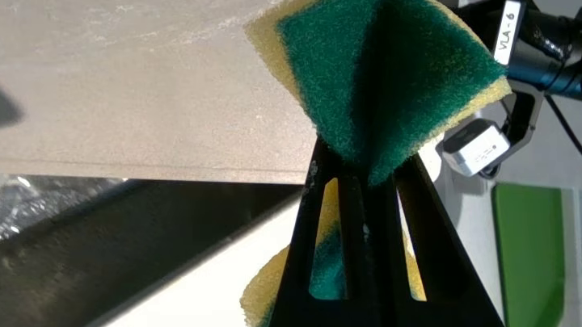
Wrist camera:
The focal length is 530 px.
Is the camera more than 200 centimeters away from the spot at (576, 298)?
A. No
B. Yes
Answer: A
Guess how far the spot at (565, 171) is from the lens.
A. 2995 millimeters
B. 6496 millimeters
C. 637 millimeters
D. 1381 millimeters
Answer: C
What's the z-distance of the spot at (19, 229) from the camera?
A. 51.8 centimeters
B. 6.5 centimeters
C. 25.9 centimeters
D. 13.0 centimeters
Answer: A
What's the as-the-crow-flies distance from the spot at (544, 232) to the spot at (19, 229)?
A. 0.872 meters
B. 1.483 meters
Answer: A
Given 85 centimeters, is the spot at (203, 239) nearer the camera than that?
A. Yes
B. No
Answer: A
